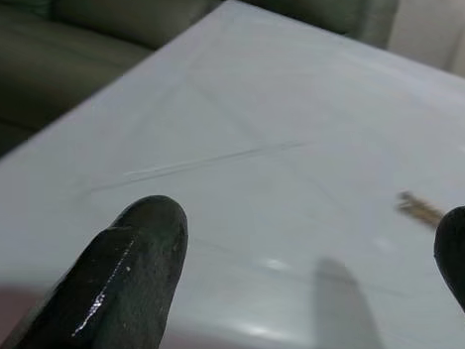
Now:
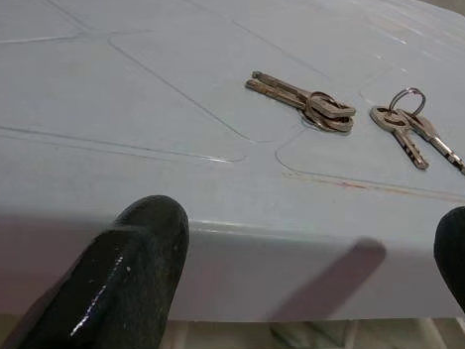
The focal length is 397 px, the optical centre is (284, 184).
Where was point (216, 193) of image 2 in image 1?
[407, 333]
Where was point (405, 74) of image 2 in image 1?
out of view
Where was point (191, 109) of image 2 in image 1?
[362, 233]
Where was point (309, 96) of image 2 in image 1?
hidden
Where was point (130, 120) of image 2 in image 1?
[320, 245]
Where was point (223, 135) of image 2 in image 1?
[394, 264]
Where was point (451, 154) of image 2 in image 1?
out of view
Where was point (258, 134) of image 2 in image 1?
[421, 264]
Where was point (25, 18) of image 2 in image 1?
[218, 131]
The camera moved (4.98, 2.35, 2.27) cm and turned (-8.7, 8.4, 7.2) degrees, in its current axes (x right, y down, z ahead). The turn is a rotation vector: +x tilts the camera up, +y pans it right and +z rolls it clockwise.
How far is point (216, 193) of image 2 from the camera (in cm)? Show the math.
In image 1: (407, 333)
Lens distortion: small
Corrected for the turn = (407, 333) rotated by (8.7, -8.4, -7.2) degrees = (355, 252)
Parallax in x = 355 − 216 = 139 px
Pixels from centre = 355 − 284 = 71 px
Depth = (focal length × move right − pixels from centre × move ahead) ÷ parallax = (397 × 4.98 − 71 × 2.27) ÷ 139 = (1977.06 − 161.17) ÷ 139 = 1815.89 ÷ 139 = 13.1 cm
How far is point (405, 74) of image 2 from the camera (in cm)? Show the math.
In image 1: out of view, so can't triangulate
Estimated depth ≈ 31.9 cm
